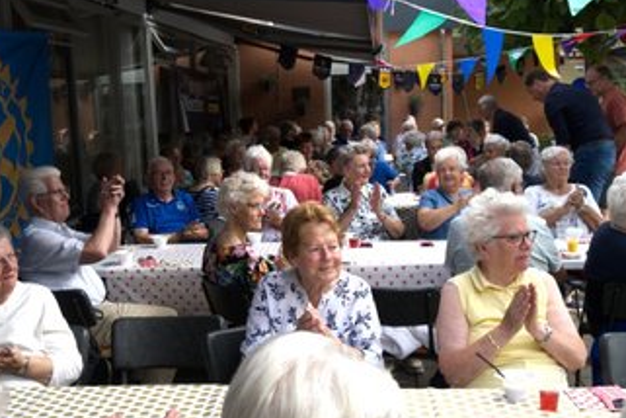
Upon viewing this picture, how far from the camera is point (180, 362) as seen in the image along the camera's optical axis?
3.76 meters

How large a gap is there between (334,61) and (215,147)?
8.35 m

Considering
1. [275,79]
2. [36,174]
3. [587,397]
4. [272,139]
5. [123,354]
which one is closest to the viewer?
[587,397]

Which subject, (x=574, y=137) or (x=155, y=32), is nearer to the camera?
(x=574, y=137)

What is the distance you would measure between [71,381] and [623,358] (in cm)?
221

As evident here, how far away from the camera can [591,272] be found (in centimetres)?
420

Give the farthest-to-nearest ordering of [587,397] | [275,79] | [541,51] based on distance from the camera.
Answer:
[275,79], [541,51], [587,397]

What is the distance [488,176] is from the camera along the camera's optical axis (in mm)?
5790

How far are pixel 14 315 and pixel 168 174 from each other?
3577 millimetres

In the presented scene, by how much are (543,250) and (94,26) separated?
6220 millimetres

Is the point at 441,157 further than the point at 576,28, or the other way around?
the point at 576,28

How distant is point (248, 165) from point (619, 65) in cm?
1231

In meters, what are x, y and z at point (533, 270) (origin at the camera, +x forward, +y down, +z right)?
(3.49, 0.25, 0.91)

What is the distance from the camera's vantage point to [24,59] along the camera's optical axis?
638 centimetres

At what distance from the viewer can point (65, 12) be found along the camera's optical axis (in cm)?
826

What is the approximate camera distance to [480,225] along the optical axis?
3.38m

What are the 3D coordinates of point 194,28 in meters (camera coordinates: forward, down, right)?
(14.46, -3.03, -2.00)

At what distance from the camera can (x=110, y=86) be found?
9.72 meters

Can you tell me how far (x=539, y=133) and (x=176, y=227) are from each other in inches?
722

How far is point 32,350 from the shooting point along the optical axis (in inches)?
133

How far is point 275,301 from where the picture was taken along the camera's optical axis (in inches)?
139

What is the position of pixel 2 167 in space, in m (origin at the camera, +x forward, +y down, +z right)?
(6.04, -0.29, -2.19)

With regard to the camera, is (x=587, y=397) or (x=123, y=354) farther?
(x=123, y=354)
